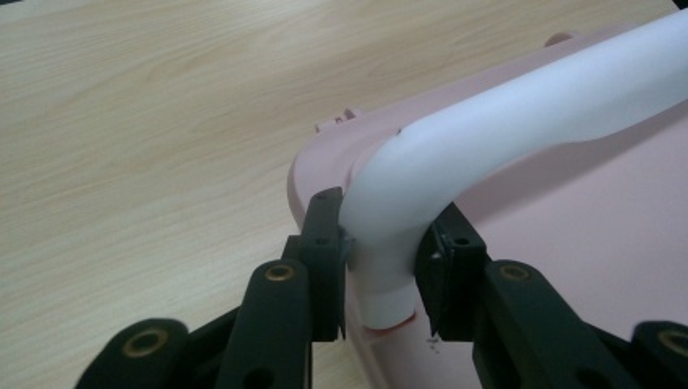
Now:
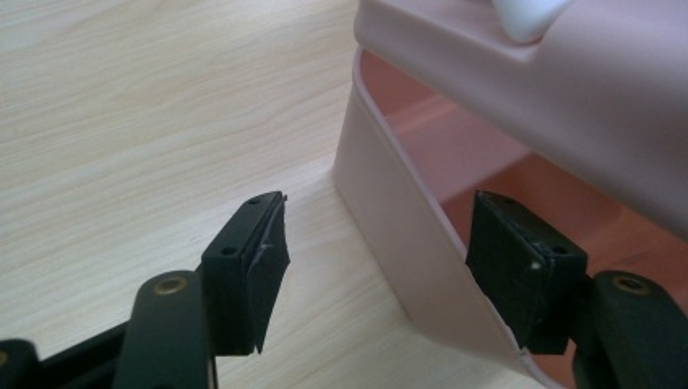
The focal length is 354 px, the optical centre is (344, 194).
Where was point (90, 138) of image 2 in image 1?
[82, 204]
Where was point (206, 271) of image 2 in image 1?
on the gripper
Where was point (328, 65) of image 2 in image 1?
[304, 131]
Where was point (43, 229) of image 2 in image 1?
[37, 290]
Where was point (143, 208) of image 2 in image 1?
[127, 270]
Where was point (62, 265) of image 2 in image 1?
[53, 323]
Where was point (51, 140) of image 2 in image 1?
[48, 206]
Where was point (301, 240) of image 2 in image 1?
hidden
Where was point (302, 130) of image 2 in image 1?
[276, 196]
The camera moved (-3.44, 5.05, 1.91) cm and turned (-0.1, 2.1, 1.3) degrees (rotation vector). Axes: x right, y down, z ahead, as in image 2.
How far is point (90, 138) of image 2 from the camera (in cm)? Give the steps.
Same point in image 1: (82, 204)
Lens distortion: small
With the camera's turn undone = (82, 204) rotated by (0.1, -2.1, -1.3) degrees = (62, 210)
Disparity in y = 210 - 138 = 72 px
Pixels from centre = 210 - 194 = 16 px
Depth = (focal length * move down - pixels from centre * move ahead) / disparity = (354 * 5.05 - 16 * 1.91) / 72 = (1787.7 - 30.56) / 72 = 1757.14 / 72 = 24.4 cm
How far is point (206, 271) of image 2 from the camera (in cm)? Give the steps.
Same point in image 1: it moves with the camera, so can't triangulate
Depth ~ 7.0 cm
